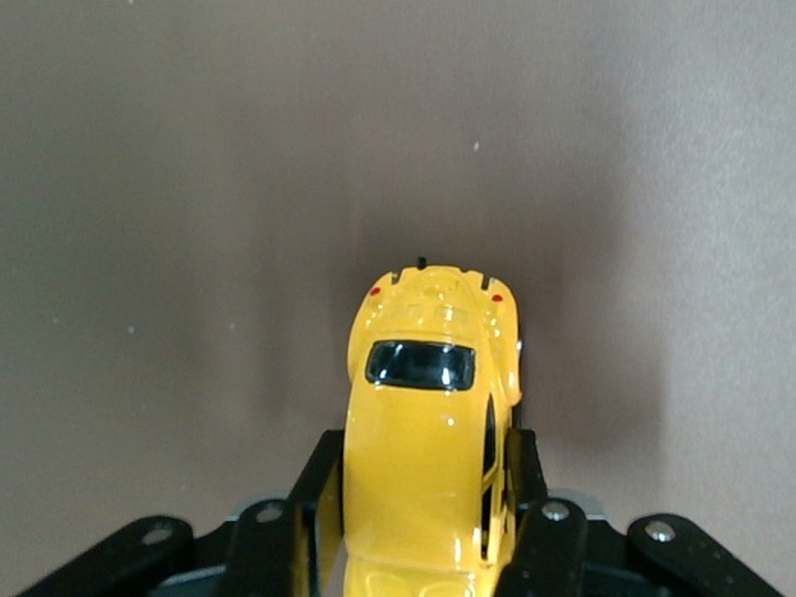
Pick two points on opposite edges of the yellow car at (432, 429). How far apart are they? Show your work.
Real size ≈ 3.6 cm
Edges: (346, 426), (504, 433)
Size in the image = √((504 - 346)² + (433 - 426)²) = 158 px
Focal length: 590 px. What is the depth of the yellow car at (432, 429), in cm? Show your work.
Distance from the camera = focal length × real size / size in the image = 590 × 3.6 / 158 = 13.4 cm
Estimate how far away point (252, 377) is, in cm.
18.0
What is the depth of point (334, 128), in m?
0.168
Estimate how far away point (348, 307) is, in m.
0.171
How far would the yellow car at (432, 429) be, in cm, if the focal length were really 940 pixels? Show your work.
Distance from the camera = focal length × real size / size in the image = 940 × 3.6 / 158 = 21.4 cm
